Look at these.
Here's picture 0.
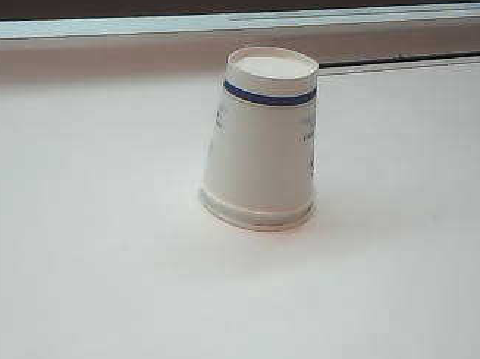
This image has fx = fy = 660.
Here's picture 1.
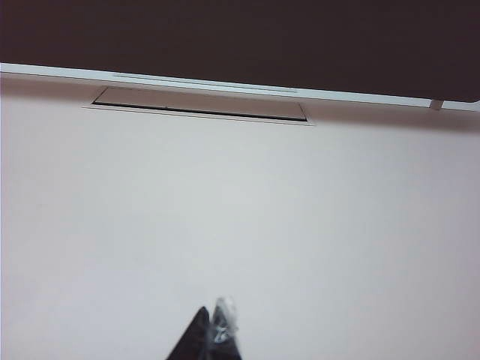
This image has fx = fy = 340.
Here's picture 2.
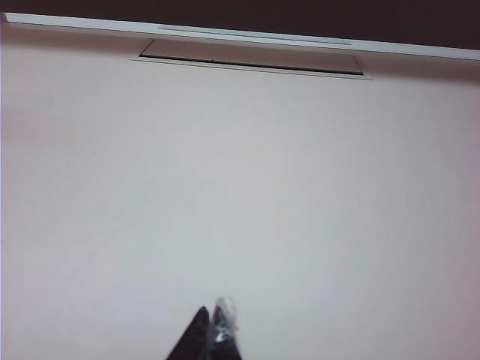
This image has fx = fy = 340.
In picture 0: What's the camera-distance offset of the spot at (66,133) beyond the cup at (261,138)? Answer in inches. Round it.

4 inches

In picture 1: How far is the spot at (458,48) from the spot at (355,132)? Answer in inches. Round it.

12 inches

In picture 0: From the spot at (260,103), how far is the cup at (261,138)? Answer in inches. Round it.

1 inch

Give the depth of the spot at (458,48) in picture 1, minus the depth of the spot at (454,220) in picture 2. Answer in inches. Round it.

14 inches

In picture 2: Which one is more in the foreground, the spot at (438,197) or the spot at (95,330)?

the spot at (95,330)

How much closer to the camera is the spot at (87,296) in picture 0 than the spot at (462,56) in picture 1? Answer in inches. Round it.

13 inches

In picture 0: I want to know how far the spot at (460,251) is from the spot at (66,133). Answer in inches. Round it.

11 inches

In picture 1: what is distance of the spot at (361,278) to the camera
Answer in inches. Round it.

12 inches

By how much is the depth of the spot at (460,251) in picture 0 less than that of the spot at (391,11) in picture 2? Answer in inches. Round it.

8 inches

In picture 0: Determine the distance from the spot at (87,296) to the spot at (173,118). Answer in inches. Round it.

9 inches

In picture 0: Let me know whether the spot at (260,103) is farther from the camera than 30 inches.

nope

